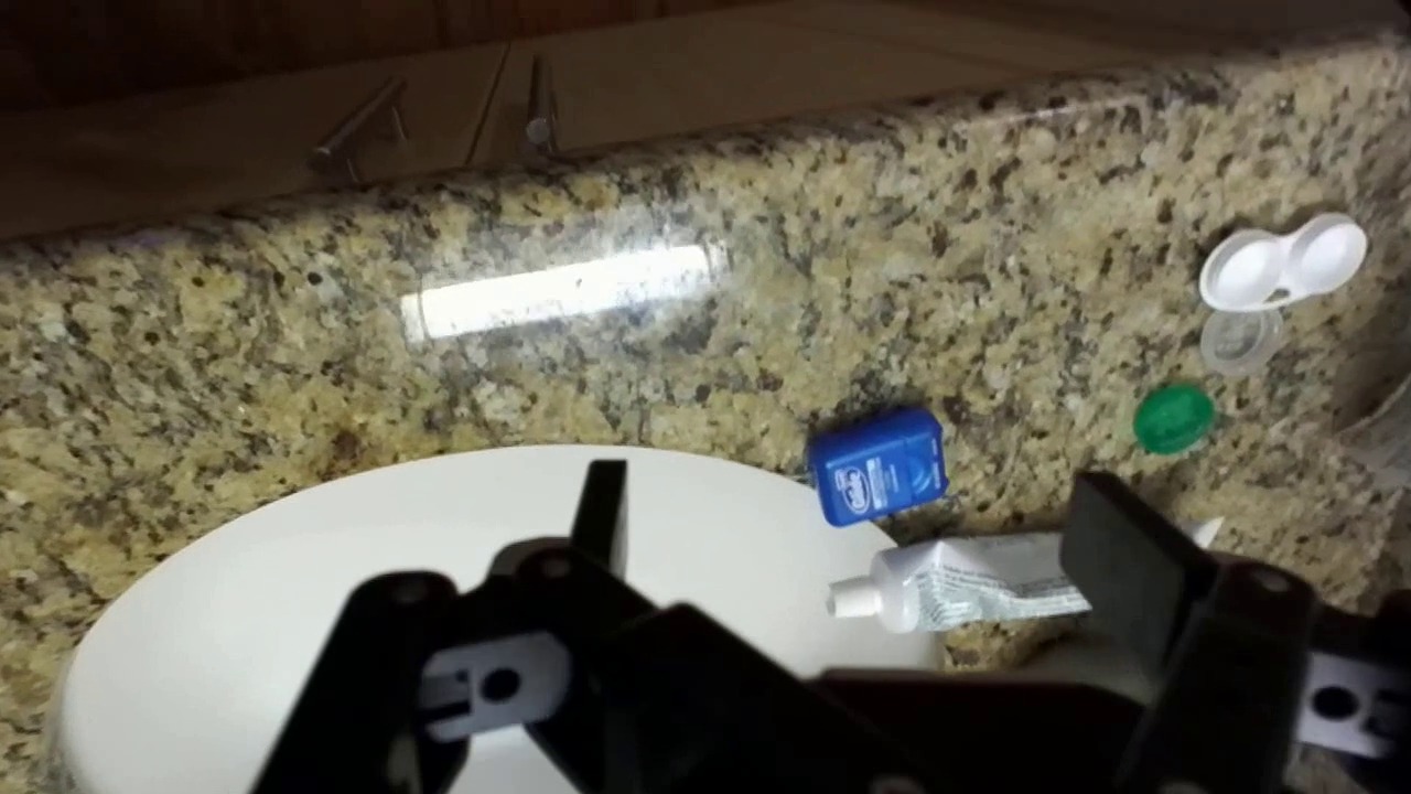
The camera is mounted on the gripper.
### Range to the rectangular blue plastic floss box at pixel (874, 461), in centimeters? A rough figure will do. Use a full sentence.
In this image, the depth of the rectangular blue plastic floss box at pixel (874, 461) is roughly 32 centimeters.

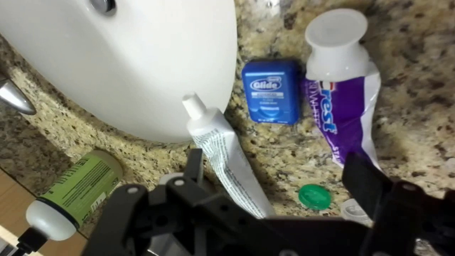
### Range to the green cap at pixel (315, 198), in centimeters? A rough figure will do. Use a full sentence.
In this image, the depth of the green cap at pixel (315, 198) is roughly 27 centimeters.

